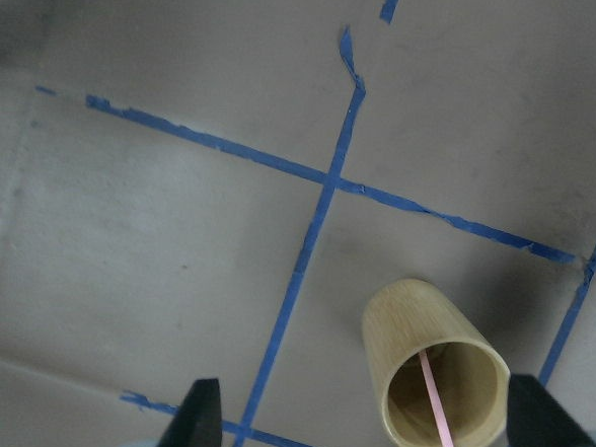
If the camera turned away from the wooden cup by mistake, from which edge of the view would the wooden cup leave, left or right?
Right.

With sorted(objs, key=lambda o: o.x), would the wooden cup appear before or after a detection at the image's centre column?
After.

